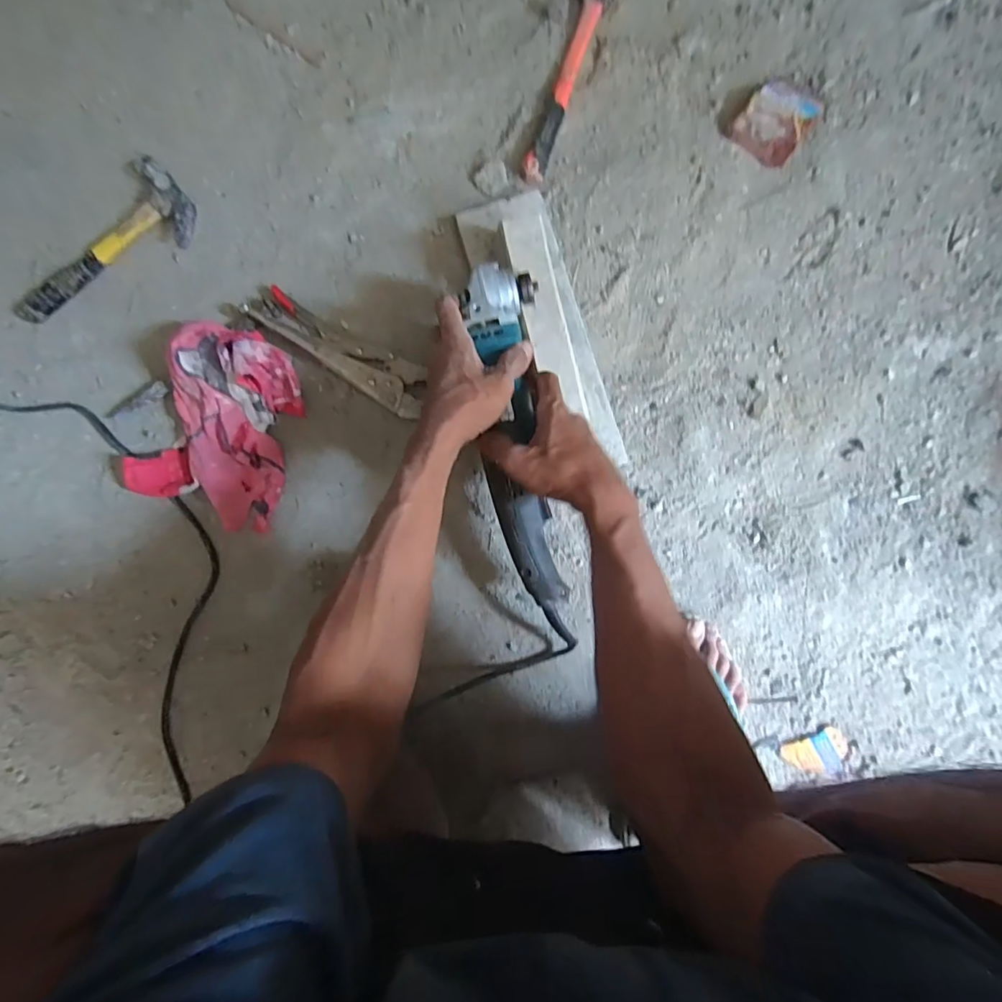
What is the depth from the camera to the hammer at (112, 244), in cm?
57.8
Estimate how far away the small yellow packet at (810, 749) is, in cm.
53.6
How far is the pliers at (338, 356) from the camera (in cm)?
55.6
